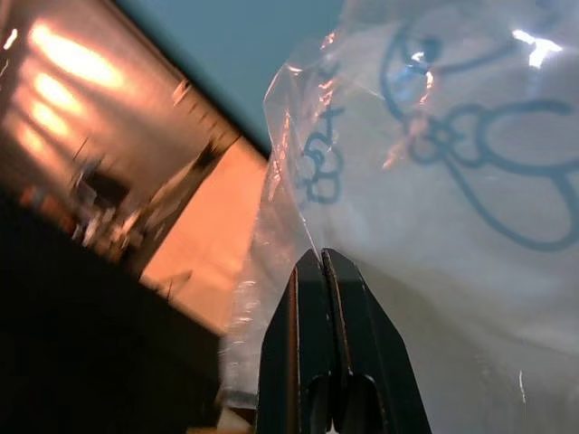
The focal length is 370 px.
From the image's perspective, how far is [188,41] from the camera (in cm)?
35.9

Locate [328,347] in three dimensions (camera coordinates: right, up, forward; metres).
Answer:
(0.008, -0.026, 0.071)

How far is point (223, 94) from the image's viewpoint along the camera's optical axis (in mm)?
373

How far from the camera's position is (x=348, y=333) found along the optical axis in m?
0.073

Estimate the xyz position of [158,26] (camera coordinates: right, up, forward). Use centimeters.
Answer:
(-12.9, 18.5, 36.1)

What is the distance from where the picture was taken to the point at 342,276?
0.285 feet

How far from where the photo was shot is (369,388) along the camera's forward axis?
2.54 inches

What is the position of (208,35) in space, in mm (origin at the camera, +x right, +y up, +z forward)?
(-77, 170, 348)

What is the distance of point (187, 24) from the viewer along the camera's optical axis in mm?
350

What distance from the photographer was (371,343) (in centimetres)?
7.1

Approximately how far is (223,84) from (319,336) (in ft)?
1.122

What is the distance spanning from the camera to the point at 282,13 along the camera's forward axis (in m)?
0.312

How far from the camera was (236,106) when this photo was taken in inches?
14.55
